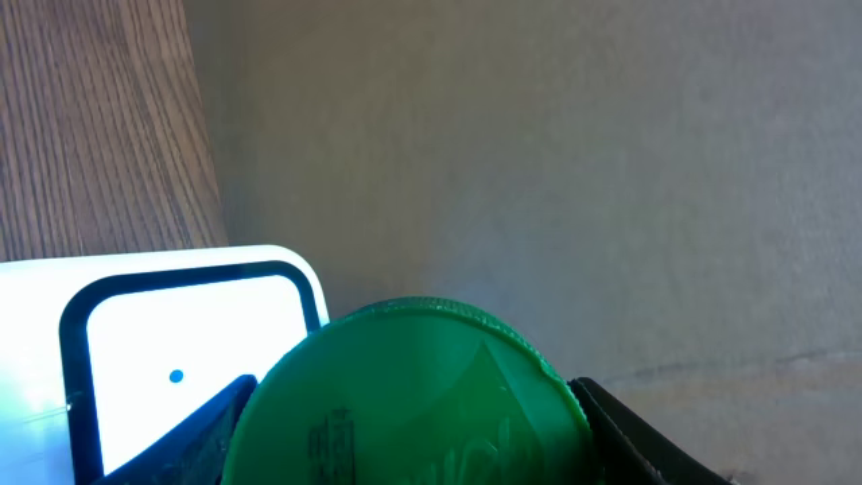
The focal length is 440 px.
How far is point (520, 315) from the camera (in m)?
0.21
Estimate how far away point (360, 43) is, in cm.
26.1
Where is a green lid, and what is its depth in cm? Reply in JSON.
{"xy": [414, 396], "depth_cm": 7.3}
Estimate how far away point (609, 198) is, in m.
0.20
